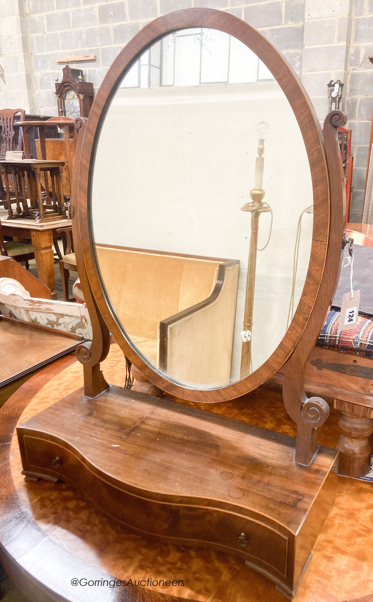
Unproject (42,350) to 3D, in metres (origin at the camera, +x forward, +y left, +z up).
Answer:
(1.29, 0.42, -0.14)

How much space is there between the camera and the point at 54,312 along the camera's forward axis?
137 cm

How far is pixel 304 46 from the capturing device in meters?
2.99

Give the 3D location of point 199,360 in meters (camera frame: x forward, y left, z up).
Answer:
(0.70, -0.02, -0.10)

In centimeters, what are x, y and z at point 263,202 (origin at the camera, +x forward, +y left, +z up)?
(59, -10, 13)

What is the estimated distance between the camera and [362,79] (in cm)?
297

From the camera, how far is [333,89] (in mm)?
2898

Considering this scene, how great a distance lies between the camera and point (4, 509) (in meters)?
0.71

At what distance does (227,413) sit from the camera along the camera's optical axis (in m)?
0.94

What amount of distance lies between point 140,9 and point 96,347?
4015 mm

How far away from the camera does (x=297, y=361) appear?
62cm

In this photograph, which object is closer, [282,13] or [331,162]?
[331,162]

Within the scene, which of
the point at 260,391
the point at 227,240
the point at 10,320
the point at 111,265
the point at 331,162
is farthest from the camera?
the point at 10,320

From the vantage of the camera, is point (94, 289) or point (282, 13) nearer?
point (94, 289)

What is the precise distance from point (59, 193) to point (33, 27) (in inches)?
114

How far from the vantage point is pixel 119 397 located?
84 centimetres

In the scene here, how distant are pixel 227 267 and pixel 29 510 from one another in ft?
1.65

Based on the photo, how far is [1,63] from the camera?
4934mm

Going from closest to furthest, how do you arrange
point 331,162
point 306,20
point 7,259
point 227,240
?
point 331,162 < point 227,240 < point 7,259 < point 306,20

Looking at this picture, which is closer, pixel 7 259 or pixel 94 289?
pixel 94 289

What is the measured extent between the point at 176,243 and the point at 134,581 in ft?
1.56

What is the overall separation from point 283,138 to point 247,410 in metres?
0.60

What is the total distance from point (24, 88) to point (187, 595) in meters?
5.37
